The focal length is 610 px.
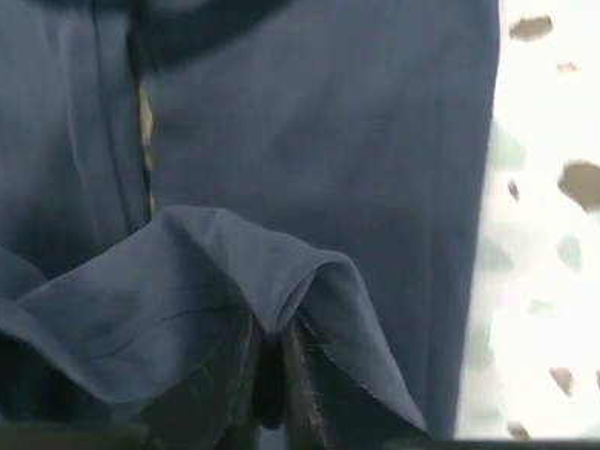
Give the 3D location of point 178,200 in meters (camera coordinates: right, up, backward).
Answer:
(-0.048, 0.010, -0.239)

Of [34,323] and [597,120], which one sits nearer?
[34,323]

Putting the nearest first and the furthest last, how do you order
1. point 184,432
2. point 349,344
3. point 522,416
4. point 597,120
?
1. point 184,432
2. point 349,344
3. point 597,120
4. point 522,416

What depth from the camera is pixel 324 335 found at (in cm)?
14.3

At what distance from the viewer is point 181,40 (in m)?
0.229

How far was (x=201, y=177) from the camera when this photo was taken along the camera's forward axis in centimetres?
23.6

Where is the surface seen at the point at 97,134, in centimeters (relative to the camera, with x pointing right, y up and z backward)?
(-8.0, 3.6, -23.6)

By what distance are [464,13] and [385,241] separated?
0.274 ft

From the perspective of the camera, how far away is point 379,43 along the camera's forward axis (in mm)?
217

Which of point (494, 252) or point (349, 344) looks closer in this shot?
point (349, 344)

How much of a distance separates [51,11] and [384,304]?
0.170 meters

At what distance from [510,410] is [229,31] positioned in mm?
180

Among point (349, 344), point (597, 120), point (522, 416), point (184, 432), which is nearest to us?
point (184, 432)

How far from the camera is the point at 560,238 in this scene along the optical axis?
222 millimetres

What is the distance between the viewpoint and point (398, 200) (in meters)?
0.223

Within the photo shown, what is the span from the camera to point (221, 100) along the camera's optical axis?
0.230 m

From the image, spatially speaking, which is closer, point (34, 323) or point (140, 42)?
point (34, 323)

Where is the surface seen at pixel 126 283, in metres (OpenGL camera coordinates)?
(-0.045, -0.015, -0.154)

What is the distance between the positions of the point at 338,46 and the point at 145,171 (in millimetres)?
91

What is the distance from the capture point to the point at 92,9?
0.227 meters

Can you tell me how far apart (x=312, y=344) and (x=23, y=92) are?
0.186 metres

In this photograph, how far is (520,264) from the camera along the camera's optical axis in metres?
0.226

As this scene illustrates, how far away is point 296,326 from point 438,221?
108 mm
